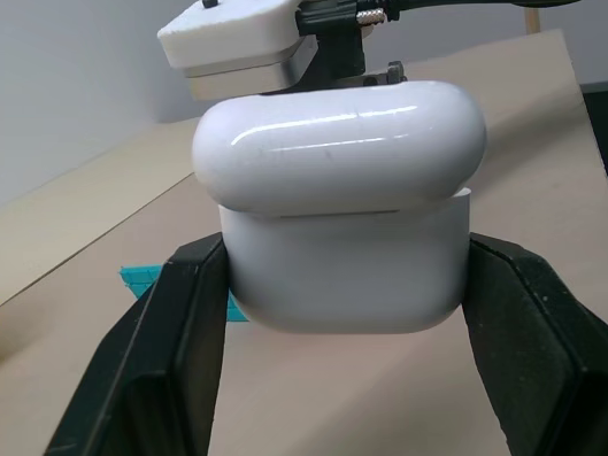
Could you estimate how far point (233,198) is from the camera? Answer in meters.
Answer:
about 0.076 m
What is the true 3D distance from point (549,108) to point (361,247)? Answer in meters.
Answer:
about 0.310 m
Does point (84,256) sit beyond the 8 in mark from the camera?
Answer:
yes
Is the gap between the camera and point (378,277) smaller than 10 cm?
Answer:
yes
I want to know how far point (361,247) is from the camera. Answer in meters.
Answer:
about 0.082 m
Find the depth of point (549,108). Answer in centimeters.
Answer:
about 32.6 cm
